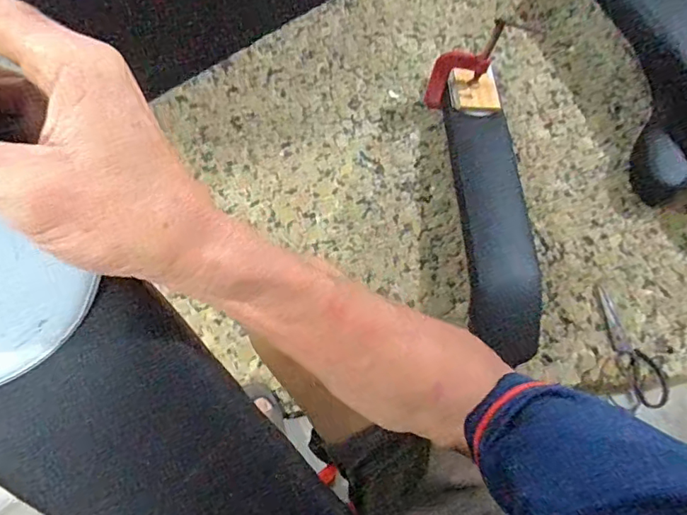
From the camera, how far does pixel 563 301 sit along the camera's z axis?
860mm

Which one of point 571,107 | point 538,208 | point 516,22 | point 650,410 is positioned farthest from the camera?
point 516,22

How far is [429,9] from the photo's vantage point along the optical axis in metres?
1.171

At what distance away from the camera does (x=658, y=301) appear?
0.841 m

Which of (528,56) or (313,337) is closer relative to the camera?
(313,337)

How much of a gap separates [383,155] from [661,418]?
0.646 m

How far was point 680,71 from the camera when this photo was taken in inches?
37.70

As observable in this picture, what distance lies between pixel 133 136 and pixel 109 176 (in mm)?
19

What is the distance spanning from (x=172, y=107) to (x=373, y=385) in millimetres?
905

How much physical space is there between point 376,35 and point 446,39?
154 millimetres

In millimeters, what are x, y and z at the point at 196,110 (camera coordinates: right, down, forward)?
(-300, -299, 1043)

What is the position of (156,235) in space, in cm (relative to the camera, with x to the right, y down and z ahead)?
(-7.2, -0.8, 19.7)

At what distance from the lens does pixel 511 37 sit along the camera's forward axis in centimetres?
111.3

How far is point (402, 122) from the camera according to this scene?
3.387 ft

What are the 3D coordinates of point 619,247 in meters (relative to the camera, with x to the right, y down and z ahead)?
(0.479, -0.016, 0.888)

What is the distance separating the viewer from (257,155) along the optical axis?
99.7 centimetres

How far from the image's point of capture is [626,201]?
0.921 m

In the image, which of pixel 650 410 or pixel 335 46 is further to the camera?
pixel 335 46

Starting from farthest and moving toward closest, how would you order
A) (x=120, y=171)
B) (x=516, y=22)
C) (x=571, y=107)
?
(x=516, y=22) → (x=571, y=107) → (x=120, y=171)

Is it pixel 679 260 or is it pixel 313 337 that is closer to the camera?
pixel 313 337

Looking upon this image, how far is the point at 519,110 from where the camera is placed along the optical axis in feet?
3.406

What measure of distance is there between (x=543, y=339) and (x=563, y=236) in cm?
19.9

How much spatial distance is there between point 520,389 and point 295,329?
160 mm
